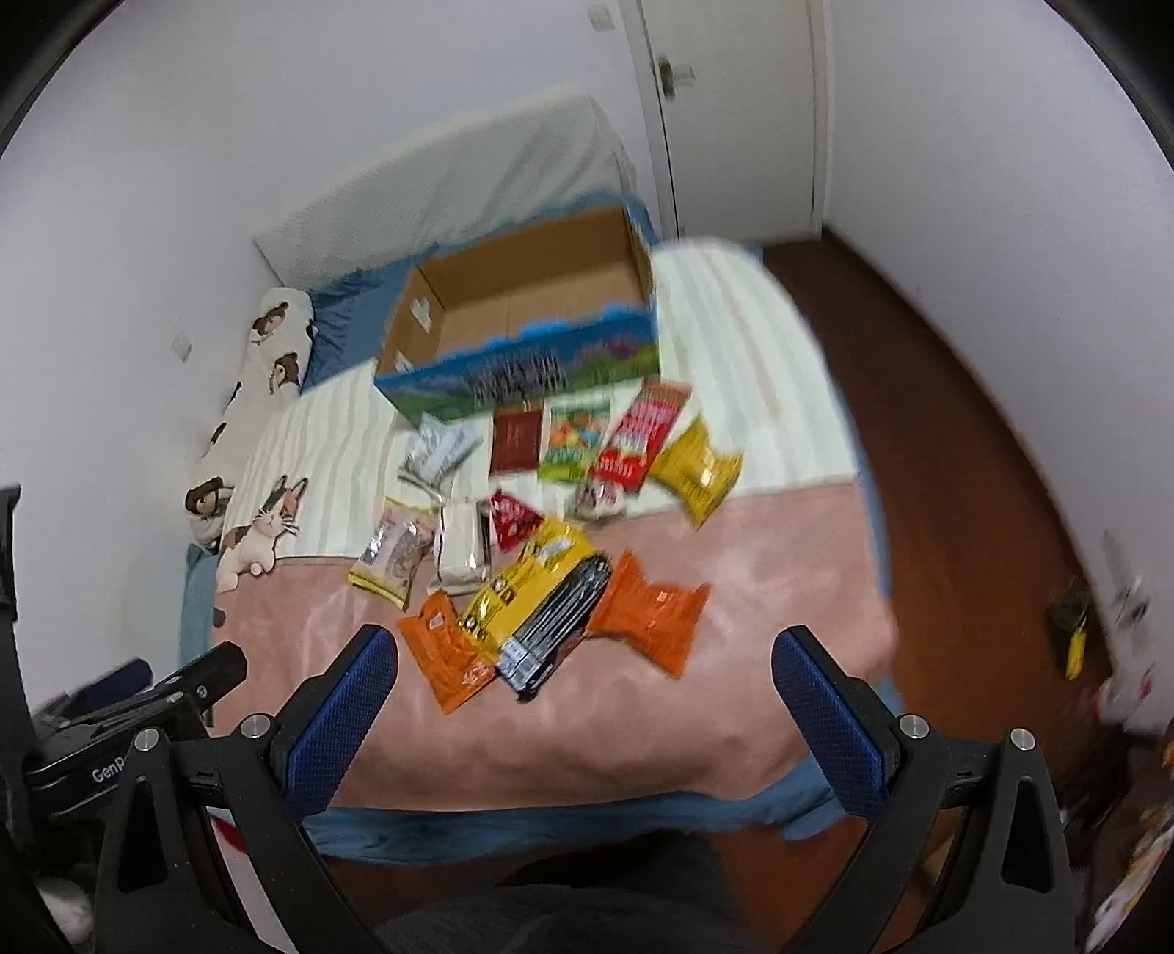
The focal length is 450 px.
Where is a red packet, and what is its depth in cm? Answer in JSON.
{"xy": [515, 521], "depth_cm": 50.1}
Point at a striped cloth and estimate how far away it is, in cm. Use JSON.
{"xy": [735, 336], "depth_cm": 57.6}
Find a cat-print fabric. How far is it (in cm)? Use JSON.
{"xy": [266, 385], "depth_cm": 117.6}
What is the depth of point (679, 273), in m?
0.662
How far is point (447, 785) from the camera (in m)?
0.427
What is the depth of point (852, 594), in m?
0.402
